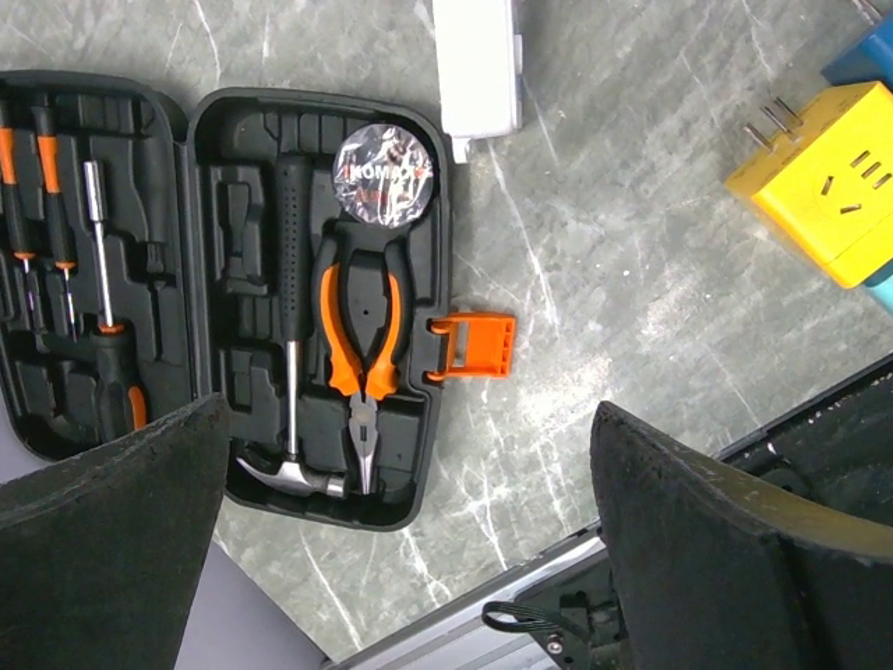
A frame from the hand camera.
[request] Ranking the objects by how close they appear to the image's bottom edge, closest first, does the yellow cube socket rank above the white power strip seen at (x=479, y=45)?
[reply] yes
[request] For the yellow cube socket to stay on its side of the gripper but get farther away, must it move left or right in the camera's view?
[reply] right
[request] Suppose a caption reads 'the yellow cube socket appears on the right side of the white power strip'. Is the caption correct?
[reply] yes
